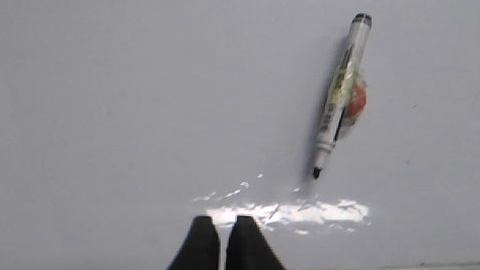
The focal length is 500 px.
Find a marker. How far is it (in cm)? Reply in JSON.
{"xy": [341, 86], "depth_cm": 36.8}
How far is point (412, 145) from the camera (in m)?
0.386
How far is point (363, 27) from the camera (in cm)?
38.5
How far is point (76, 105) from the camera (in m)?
0.373
